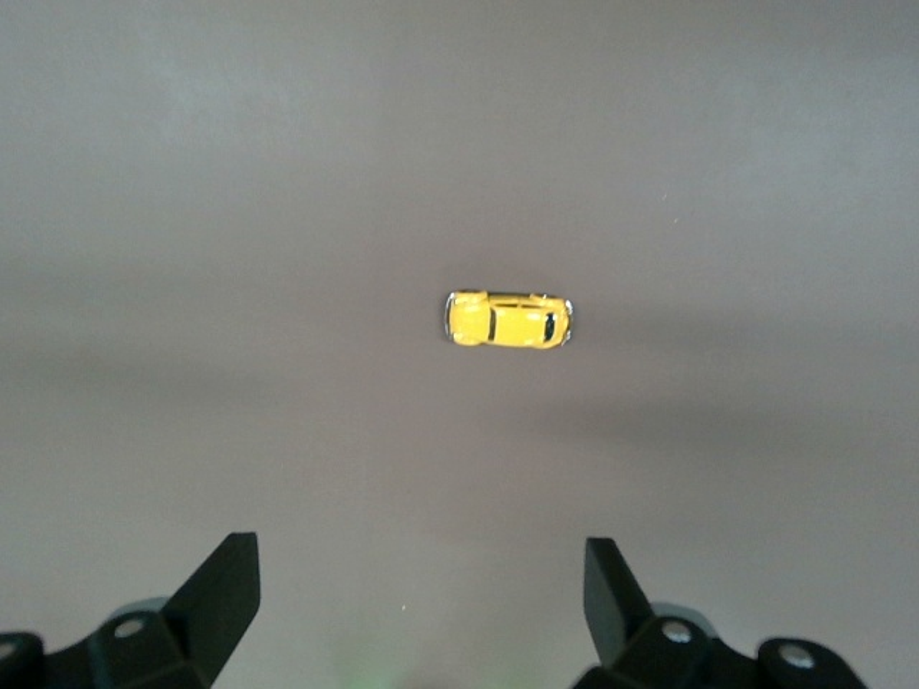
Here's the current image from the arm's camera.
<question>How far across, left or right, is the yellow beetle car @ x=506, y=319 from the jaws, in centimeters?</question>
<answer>Roughly 5.0 cm right for the yellow beetle car @ x=506, y=319.</answer>
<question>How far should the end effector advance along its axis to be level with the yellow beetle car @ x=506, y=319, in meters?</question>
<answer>0.317 m from the fingertips.</answer>
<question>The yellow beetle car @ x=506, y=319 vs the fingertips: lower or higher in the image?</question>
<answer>In the image, the yellow beetle car @ x=506, y=319 appears higher than the fingertips.</answer>
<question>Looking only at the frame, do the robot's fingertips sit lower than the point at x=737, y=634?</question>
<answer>No.</answer>
